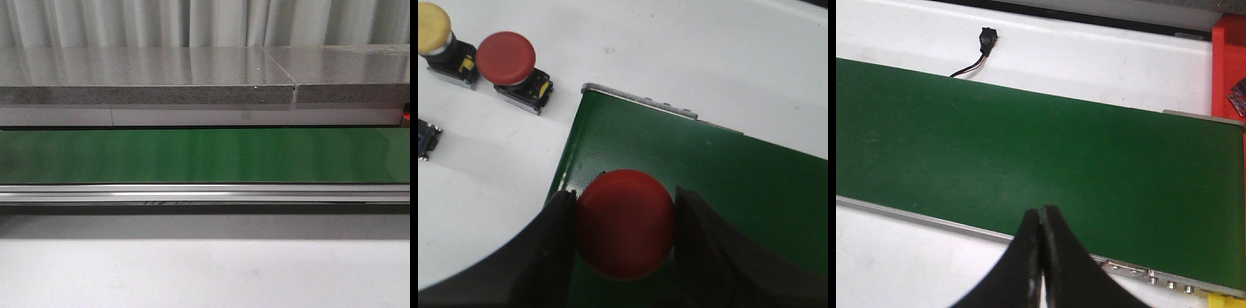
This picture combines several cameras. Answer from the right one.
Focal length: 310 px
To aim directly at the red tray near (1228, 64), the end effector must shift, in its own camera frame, up.
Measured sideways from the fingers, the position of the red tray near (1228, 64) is 24.1 cm right.
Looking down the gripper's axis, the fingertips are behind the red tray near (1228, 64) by 33.0 cm.
